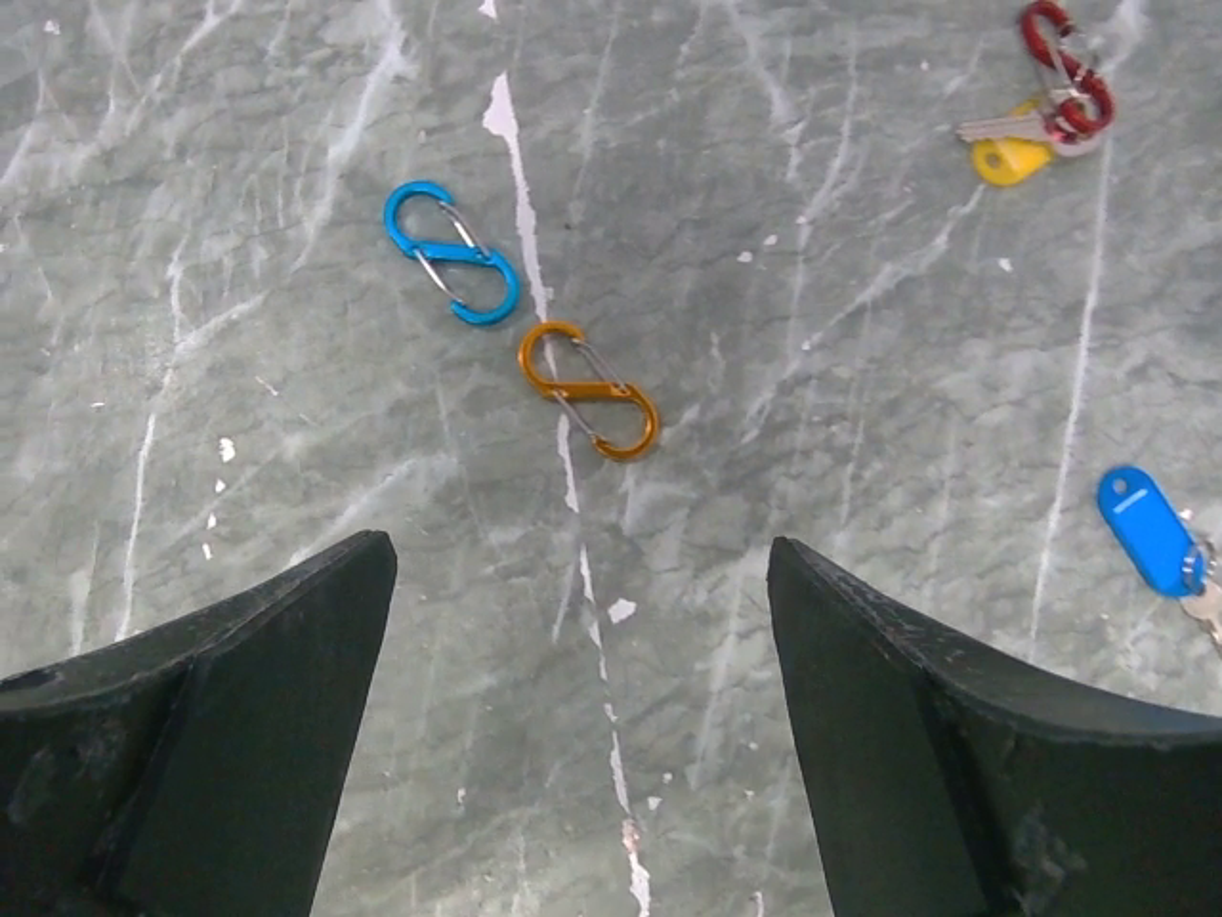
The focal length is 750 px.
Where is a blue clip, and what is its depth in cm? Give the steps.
Location: (472, 253)
Edge pixels: (396, 189), (506, 316)
Apparent size = √((506 - 396)² + (316 - 189)²) = 168 px
Real size ≈ 5.2 cm
Depth = focal length · real size / apparent size = 750 · 5.2 / 168 = 23.2 cm
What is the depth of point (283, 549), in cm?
22.3
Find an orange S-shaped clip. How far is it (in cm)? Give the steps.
Location: (608, 390)
Edge pixels: (529, 331), (645, 447)
Apparent size = √((645 - 529)² + (447 - 331)²) = 164 px
Real size ≈ 5.1 cm
Depth = focal length · real size / apparent size = 750 · 5.1 / 164 = 23.3 cm
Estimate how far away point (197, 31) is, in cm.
23.1
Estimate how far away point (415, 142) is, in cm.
23.7
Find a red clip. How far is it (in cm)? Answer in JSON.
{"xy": [1104, 115], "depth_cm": 26.0}
